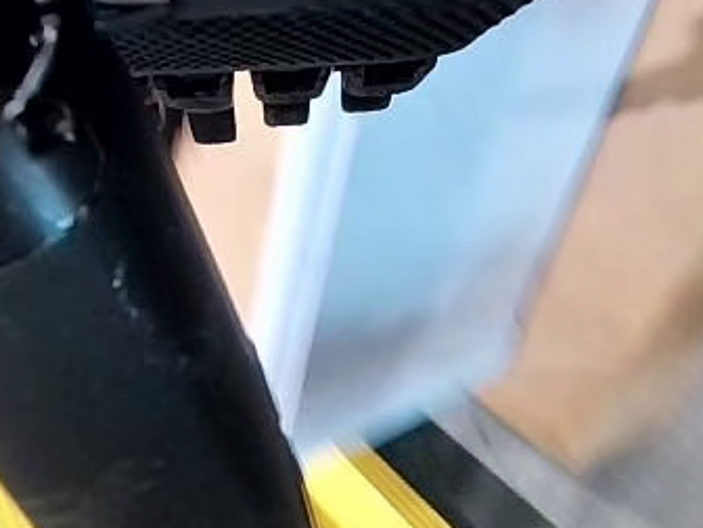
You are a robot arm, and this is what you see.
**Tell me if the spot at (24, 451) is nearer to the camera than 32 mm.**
No

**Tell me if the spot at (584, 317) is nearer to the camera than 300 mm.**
No

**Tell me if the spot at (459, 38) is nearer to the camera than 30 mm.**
No

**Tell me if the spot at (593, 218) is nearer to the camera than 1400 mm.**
Yes

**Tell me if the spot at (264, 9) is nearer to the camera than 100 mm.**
Yes

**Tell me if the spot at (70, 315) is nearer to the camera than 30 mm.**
No

